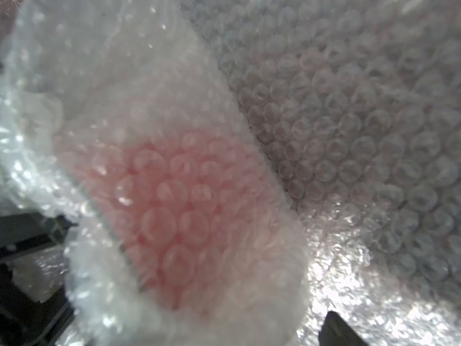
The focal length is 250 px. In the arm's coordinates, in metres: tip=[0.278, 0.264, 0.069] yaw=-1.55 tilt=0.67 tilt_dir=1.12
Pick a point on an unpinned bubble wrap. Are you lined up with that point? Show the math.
Unpinned bubble wrap: pixel (404, 78)
Where the gripper would land if it went straight down: (285, 262)
Error right in the image ≈ 0.046 m
Error up in the image ≈ 0.087 m
Image right, in the arm's axes = (cos(yaw), sin(yaw)) = (cos(-1.55), sin(-1.55)) = (0.021, -1.000)
Image up, in the arm's axes = (-sin(yaw), cos(yaw)) = (1.000, 0.021)
Move = error right · image right + error up · image up = 0.046 · (0.021, -1.000) + 0.087 · (1.000, 0.021) = (0.088, -0.044) m
Goal = tip + move = (0.278, 0.264) + (0.088, -0.044) = (0.366, 0.220) m
Length of the move = √(0.088² + (-0.044)²) = 0.098 m
Lined up (within 0.02 m)? 0.098 ≥ 0.02, so no
